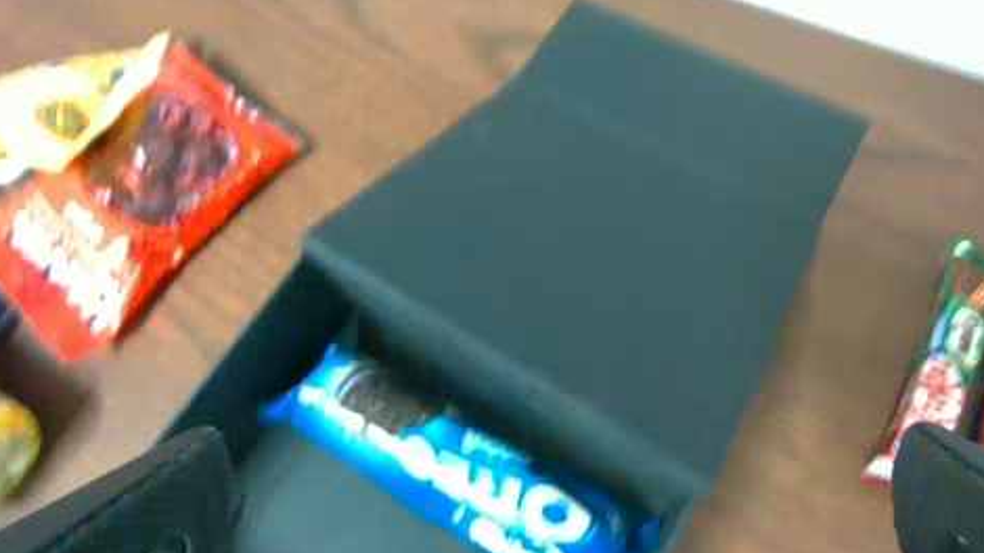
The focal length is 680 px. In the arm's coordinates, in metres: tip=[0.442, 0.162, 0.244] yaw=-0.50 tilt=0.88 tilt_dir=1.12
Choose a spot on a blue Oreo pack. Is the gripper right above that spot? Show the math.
Blue Oreo pack: pixel (555, 531)
Going straight down, the gripper lands at: (587, 534)
Offset right in the picture: about -0.013 m
Offset up in the picture: about 0.002 m
Picture right, in the arm's axes = (cos(yaw), sin(yaw)) = (cos(-0.50), sin(-0.50)) = (0.878, -0.479)
Picture up, in the arm's axes = (-sin(yaw), cos(yaw)) = (0.479, 0.878)
Move = offset right * picture right + offset up * picture up = -0.013 * (0.878, -0.479) + 0.002 * (0.479, 0.878) = (-0.010, 0.008) m
New position = tip + move = (0.442, 0.162) + (-0.010, 0.008) = (0.432, 0.170) m
Length of the move = sqrt((-0.010)^2 + 0.008^2) = 0.013 m
Lined up (within 0.02 m)? 0.013 < 0.02, so yes
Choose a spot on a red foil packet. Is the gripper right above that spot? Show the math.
Red foil packet: pixel (91, 235)
Going straight down, the gripper lands at: (587, 534)
Offset right in the picture: about -0.269 m
Offset up in the picture: about 0.149 m
Picture right, in the arm's axes = (cos(yaw), sin(yaw)) = (cos(-0.50), sin(-0.50)) = (0.878, -0.479)
Picture up, in the arm's axes = (-sin(yaw), cos(yaw)) = (0.479, 0.878)
Move = offset right * picture right + offset up * picture up = -0.269 * (0.878, -0.479) + 0.149 * (0.479, 0.878) = (-0.165, 0.260) m
New position = tip + move = (0.442, 0.162) + (-0.165, 0.260) = (0.277, 0.422) m
Length of the move = sqrt((-0.165)^2 + 0.260^2) = 0.308 m
Lined up (within 0.02 m)? 0.308 >= 0.02, so no
